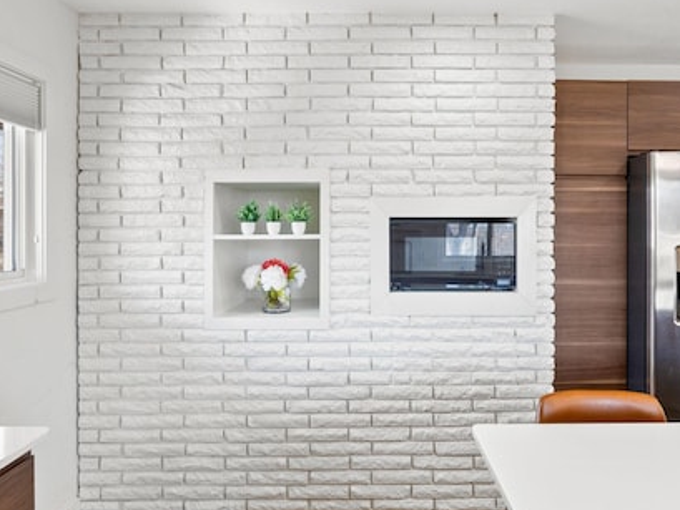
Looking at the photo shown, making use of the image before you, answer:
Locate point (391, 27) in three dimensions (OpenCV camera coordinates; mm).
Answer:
(248, -1085, 2412)

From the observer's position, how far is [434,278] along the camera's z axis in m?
2.49

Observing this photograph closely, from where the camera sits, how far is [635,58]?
9.70 ft

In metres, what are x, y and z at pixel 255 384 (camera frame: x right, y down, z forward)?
(-0.39, 0.61, 2.56)

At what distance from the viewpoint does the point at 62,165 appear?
2459 millimetres

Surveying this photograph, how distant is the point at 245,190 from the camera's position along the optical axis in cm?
284

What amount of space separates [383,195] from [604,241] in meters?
1.33

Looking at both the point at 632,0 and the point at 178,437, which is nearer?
the point at 632,0

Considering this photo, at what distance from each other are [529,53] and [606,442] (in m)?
1.79

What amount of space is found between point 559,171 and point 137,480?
2665 millimetres

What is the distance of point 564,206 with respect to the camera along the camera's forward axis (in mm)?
2814

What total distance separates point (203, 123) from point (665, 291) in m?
2.41

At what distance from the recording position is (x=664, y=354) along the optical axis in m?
2.52

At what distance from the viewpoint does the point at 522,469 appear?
120cm

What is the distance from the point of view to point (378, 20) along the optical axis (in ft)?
7.93

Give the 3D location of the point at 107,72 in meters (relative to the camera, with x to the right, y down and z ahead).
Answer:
(-1.09, -0.87, 2.53)

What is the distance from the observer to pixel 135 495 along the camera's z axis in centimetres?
263

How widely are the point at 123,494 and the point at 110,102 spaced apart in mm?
1856

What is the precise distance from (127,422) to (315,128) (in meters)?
1.66

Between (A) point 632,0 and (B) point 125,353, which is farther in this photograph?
(B) point 125,353
